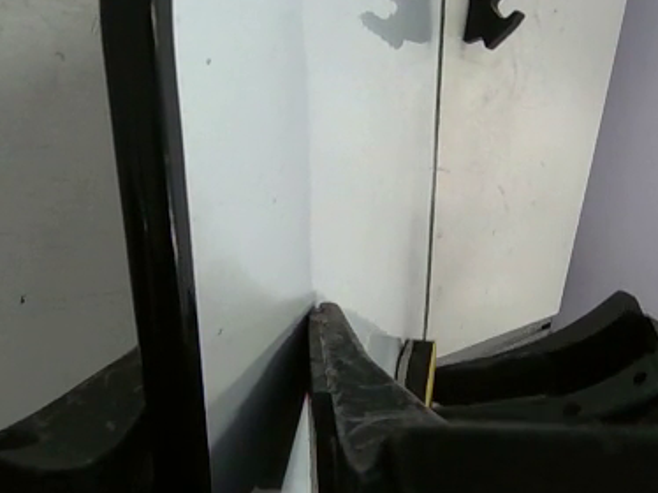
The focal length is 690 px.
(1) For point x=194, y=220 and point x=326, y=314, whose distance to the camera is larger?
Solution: point x=326, y=314
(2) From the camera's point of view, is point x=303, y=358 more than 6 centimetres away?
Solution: yes
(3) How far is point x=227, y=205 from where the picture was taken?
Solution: Estimated at 9.7 centimetres.
